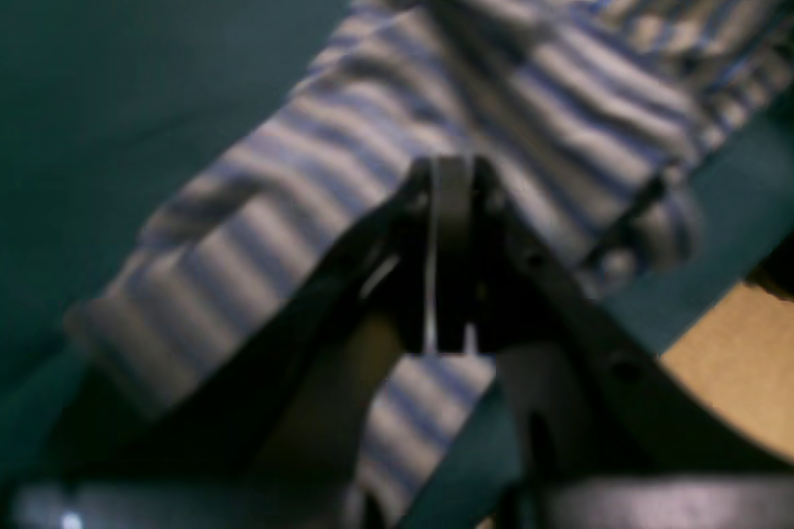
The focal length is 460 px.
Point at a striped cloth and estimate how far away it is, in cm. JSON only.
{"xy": [688, 2], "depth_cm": 23.2}
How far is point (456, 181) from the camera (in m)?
0.106
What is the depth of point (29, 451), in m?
0.180
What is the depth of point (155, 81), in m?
0.200
